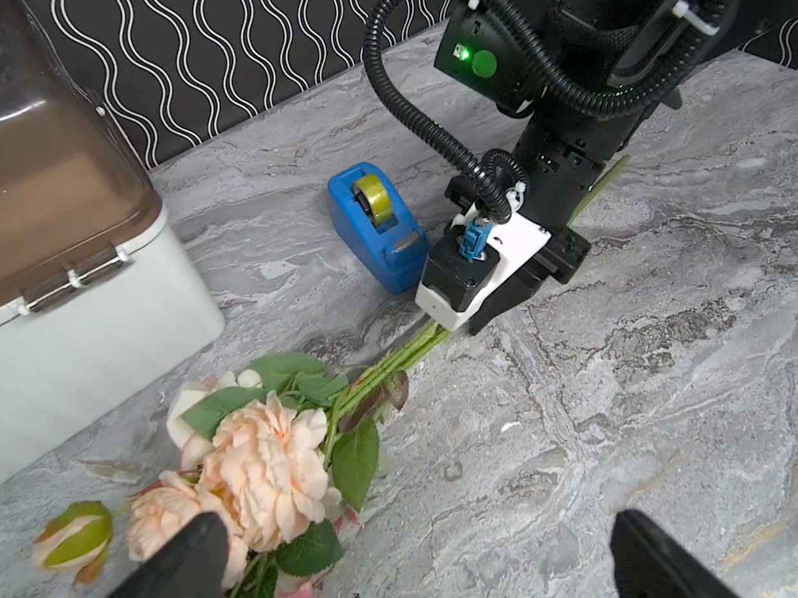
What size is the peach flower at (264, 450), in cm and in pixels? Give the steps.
Real size ≈ 6.5 cm
Opposite edges: (238, 410), (312, 522)
Size in the image = √((312 − 238)² + (522 − 410)²) = 134 px
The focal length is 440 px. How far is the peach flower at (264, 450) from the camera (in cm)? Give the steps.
Distance from the camera = focal length × real size ÷ size in the image = 440 × 6.5 ÷ 134 = 21.3 cm
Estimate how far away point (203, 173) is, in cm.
48.1
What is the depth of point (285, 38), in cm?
54.3
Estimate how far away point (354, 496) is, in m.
0.27
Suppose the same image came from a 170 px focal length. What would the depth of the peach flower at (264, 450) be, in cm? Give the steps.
Distance from the camera = focal length × real size ÷ size in the image = 170 × 6.5 ÷ 134 = 8.2 cm
